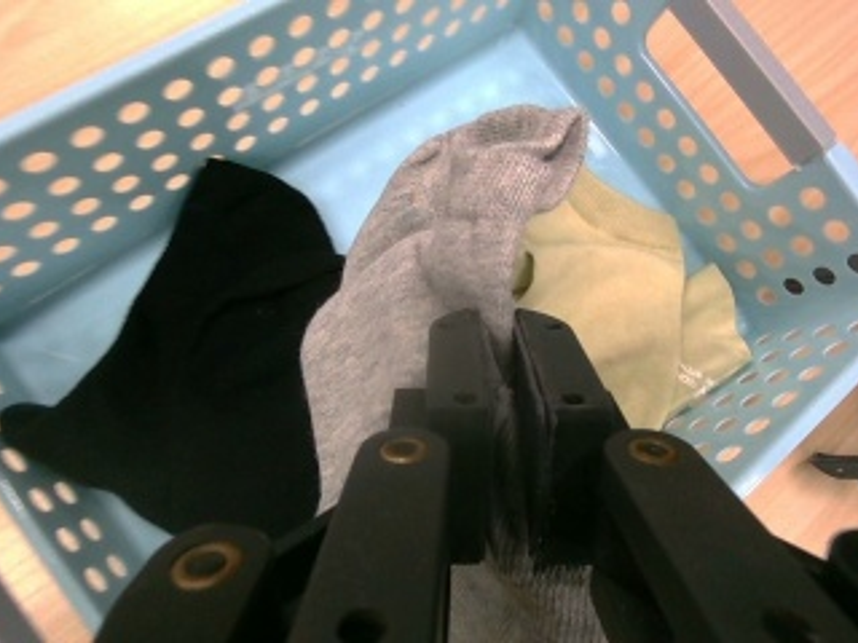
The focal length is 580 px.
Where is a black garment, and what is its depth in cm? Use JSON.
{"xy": [180, 432], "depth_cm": 20.7}
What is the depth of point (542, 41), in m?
0.277
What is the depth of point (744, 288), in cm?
26.6
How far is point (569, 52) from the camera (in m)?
0.269
